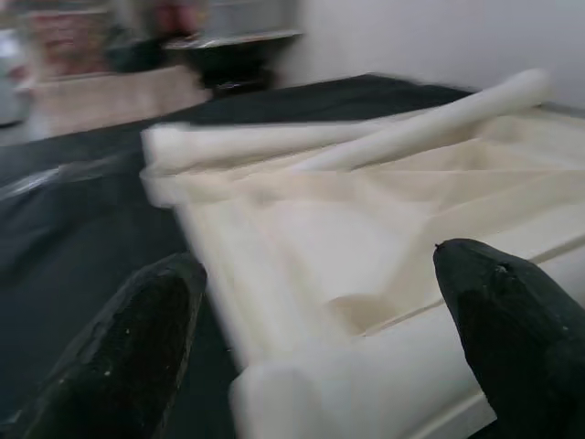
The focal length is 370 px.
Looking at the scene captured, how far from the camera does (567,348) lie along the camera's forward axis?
2.35 inches

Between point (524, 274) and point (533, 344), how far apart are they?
0.01m

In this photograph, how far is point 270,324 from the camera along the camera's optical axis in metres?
0.22

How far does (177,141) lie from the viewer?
1.260ft

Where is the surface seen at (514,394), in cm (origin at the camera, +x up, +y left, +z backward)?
(-3.2, -4.0, -6.9)

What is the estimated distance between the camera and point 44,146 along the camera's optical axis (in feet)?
2.42

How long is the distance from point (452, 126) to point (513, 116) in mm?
107

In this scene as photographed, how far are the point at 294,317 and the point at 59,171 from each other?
49.5 centimetres

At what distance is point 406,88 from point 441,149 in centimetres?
42.8

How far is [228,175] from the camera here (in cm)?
39.8

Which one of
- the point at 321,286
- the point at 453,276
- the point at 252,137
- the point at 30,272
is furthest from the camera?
the point at 252,137

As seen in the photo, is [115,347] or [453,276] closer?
[115,347]

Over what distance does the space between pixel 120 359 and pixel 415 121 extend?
1.504ft

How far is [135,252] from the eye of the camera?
0.34 meters

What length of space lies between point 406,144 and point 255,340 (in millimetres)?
322

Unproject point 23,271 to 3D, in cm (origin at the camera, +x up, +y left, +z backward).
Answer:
(-4.4, 24.4, -33.5)

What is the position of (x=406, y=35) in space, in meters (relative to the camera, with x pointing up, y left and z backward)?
(0.423, -0.249, -0.847)

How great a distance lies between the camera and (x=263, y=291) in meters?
0.26

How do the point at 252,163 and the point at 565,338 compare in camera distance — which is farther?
the point at 252,163

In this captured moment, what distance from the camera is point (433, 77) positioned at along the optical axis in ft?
2.74

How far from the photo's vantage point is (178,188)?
0.38 meters

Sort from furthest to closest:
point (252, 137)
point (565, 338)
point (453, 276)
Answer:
point (252, 137), point (453, 276), point (565, 338)

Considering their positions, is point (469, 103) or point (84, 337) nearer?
point (84, 337)
